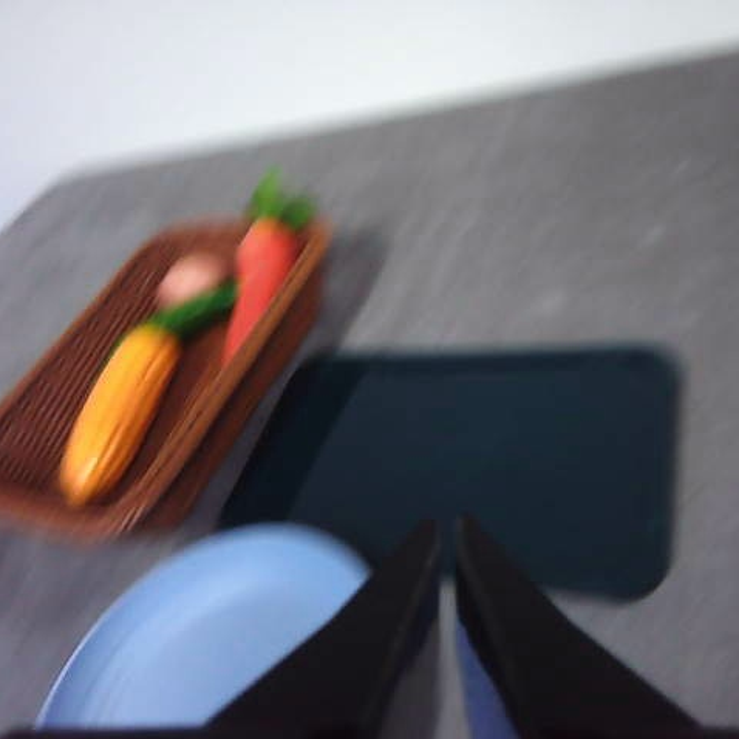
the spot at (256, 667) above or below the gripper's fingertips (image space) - below
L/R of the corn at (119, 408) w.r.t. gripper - left
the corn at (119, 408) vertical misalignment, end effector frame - 12.8 centimeters down
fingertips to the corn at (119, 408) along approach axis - 33.5 centimeters
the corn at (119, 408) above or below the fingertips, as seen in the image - above
